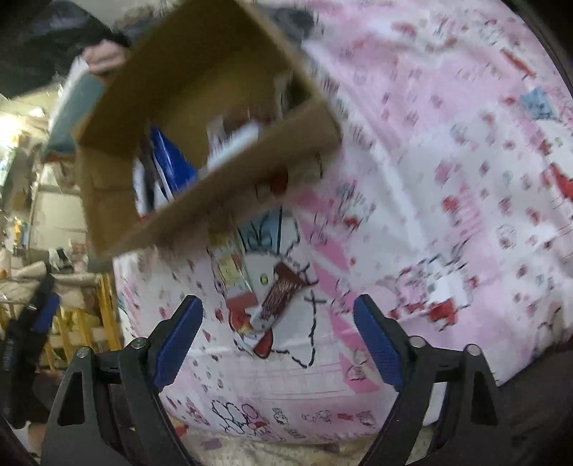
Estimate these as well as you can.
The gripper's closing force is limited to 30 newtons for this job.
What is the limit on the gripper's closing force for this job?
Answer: The closing force is limited to 30 newtons.
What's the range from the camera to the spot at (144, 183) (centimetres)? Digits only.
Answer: 22.1
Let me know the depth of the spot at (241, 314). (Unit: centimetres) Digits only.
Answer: 19.9
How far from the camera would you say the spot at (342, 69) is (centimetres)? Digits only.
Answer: 16.8
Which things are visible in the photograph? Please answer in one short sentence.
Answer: Visible are an open cardboard box holding several items, small slender items, a floral cloth and black gripper fingers.
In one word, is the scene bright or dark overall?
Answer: Bright
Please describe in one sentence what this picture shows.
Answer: The picture shows a black two-fingered gripper above a floral-patterned cloth on which an open cardboard box and small slender items rest.
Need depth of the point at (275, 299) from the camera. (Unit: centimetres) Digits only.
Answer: 17.6
